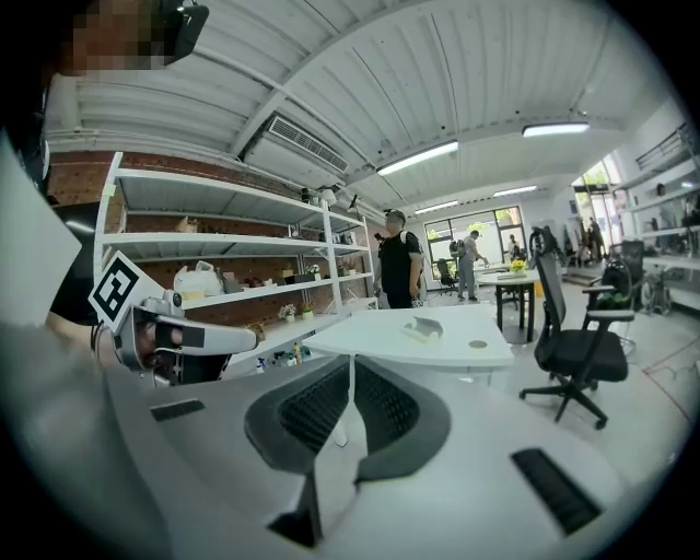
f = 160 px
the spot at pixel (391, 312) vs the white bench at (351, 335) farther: the spot at pixel (391, 312)
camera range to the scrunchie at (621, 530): can't see any scrunchie
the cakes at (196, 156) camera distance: no cakes in this image
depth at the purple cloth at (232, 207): not in the image
